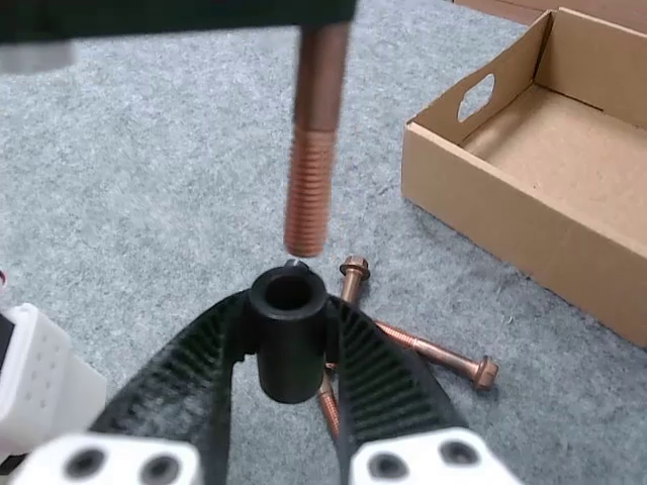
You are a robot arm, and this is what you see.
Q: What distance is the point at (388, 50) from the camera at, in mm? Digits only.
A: 451
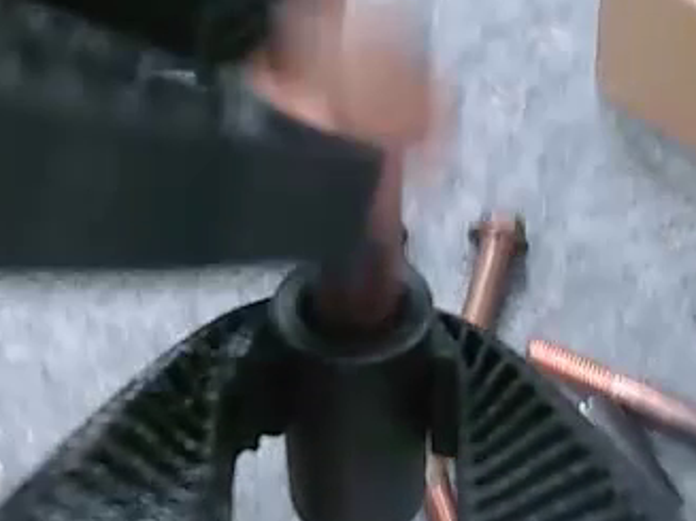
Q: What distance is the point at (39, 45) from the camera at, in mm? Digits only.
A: 83
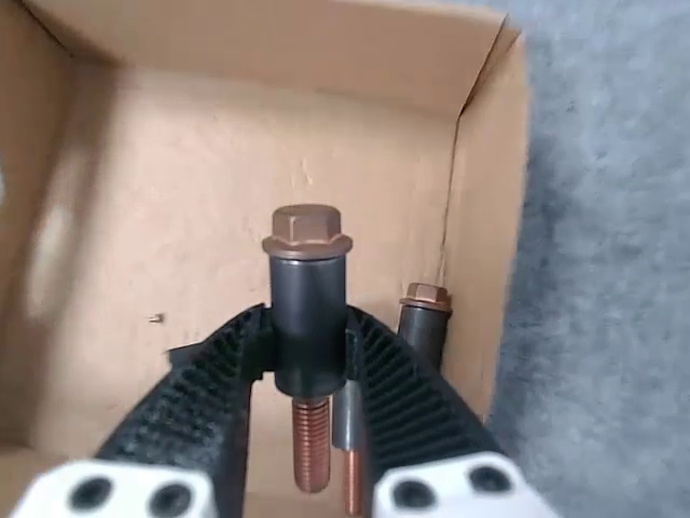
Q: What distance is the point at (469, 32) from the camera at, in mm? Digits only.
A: 156
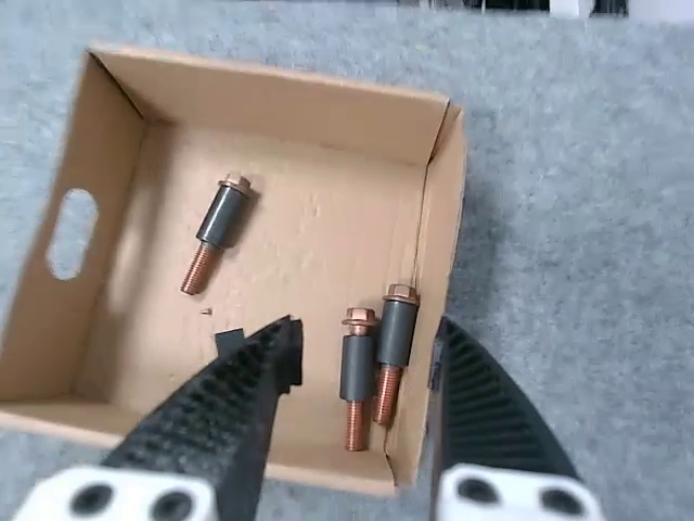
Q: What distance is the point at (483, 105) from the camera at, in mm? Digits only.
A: 300
